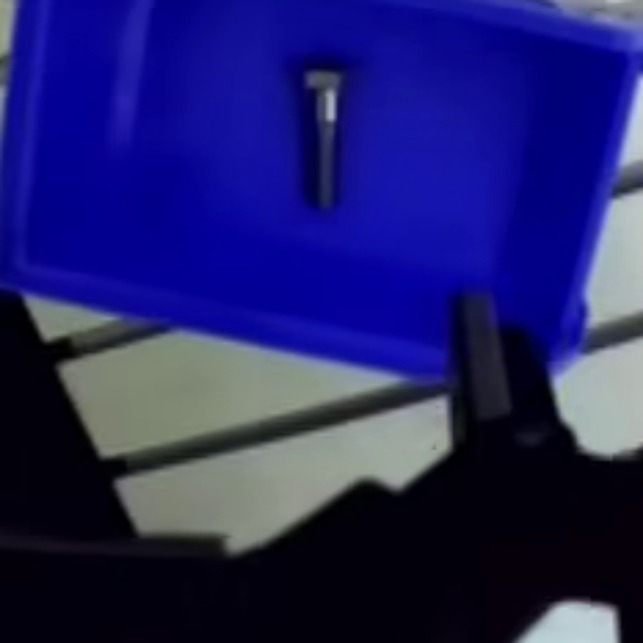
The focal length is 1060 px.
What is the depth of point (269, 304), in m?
0.29
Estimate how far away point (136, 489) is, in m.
0.38
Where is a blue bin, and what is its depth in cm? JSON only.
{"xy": [164, 224], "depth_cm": 33.2}
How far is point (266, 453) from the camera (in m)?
0.37
